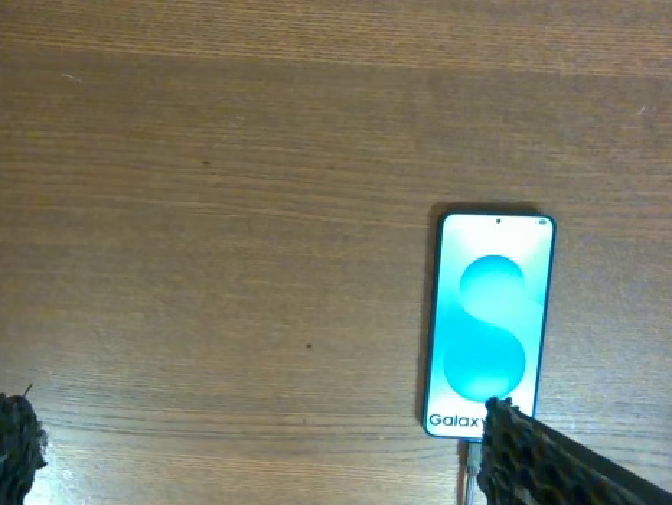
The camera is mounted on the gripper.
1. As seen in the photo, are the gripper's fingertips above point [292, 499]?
Yes.
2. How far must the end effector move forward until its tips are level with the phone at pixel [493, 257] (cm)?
21.2 centimetres.
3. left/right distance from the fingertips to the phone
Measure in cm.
Right by 15.1 centimetres.
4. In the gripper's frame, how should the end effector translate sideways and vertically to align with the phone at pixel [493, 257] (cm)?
Right by 15.1 centimetres / down by 6.4 centimetres.
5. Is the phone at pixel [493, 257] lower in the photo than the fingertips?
No.
